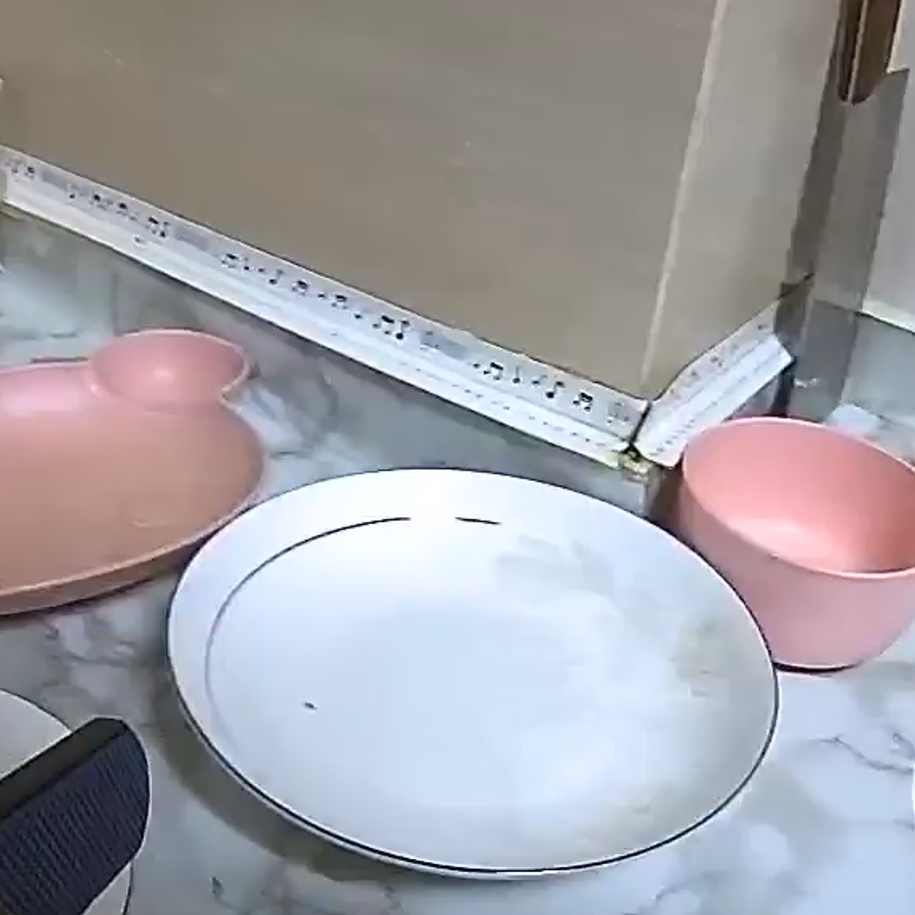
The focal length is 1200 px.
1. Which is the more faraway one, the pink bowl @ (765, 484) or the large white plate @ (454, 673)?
pink bowl
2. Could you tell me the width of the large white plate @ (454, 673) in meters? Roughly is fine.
0.20
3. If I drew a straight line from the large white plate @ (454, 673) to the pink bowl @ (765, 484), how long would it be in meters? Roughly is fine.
0.17
